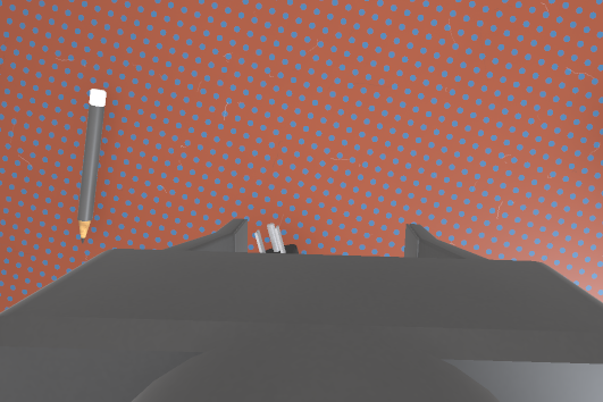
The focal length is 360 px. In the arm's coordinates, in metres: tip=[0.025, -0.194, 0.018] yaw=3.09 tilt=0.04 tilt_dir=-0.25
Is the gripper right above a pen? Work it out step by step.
Pen: at (91, 159)
Where the gripper would land: (333, 196)
Gap right in the image ≈ -0.159 m
Gap up in the image ≈ 0.020 m
Image right, in the arm's axes = (cos(yaw), sin(yaw)) = (cos(3.09), sin(3.09)) = (-0.999, 0.052)
Image up, in the arm's axes = (-sin(yaw), cos(yaw)) = (-0.052, -0.999)
Move = gap right × image right + gap up × image up = -0.159 × (-0.999, 0.052) + 0.020 × (-0.052, -0.999) = (0.158, -0.028) m
Target = tip + move = (0.025, -0.194) + (0.158, -0.028) = (0.183, -0.222) m
Distance to move = √(0.158² + (-0.028)²) = 0.160 m
Lined up (within 0.02 m)? 0.160 ≥ 0.02, so no
